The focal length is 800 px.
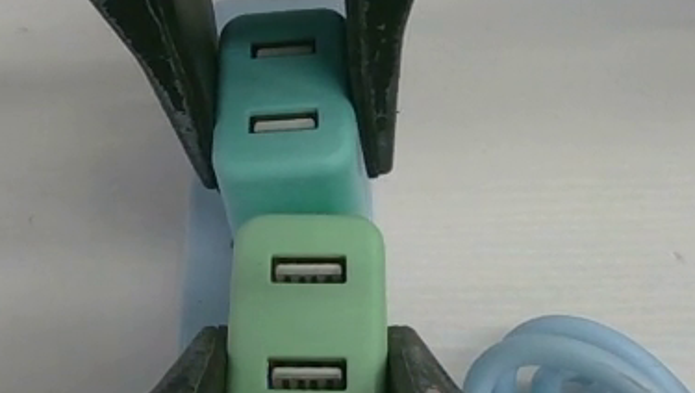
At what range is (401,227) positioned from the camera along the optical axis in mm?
229

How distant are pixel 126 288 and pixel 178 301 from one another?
0.015 metres

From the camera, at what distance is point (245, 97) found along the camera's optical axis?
146 mm

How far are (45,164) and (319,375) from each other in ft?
0.491

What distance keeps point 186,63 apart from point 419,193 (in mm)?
116

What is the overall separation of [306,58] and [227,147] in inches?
0.97

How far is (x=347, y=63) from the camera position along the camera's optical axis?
150 millimetres

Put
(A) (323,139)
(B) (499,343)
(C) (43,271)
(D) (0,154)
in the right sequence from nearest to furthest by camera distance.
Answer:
(A) (323,139), (B) (499,343), (C) (43,271), (D) (0,154)

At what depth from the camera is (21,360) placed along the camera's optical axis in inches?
8.07

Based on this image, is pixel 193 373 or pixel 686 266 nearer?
pixel 193 373

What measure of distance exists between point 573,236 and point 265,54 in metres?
0.115

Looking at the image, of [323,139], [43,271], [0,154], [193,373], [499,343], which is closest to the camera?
[193,373]

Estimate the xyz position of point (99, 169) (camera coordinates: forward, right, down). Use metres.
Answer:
(0.239, -0.075, -0.008)

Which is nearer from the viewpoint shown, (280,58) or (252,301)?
(252,301)

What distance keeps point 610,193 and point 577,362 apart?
69 mm

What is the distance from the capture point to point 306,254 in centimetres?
13.4

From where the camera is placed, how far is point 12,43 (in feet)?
0.875

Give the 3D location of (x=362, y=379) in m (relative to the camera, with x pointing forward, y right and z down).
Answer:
(0.123, 0.002, 0.028)

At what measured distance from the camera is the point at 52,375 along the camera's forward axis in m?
0.203

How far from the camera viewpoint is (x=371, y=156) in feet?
0.503

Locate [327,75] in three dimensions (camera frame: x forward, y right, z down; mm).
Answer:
(148, -4, -22)

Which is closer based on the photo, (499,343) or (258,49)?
(258,49)

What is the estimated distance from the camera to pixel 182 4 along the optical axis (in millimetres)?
129
